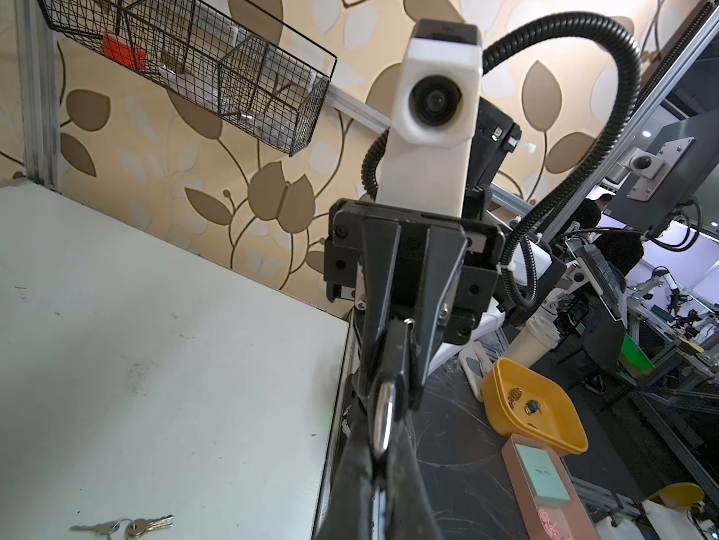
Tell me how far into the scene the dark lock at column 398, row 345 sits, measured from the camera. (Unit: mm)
Its depth is about 109 millimeters.

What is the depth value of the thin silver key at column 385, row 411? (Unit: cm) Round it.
It's roughly 9 centimeters from the lens.

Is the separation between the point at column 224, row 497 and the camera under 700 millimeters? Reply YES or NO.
YES

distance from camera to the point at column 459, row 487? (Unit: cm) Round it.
That's 52 centimeters.

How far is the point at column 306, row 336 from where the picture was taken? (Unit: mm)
About 648 millimeters from the camera.

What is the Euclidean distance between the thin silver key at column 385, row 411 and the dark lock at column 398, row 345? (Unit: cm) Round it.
3 centimeters

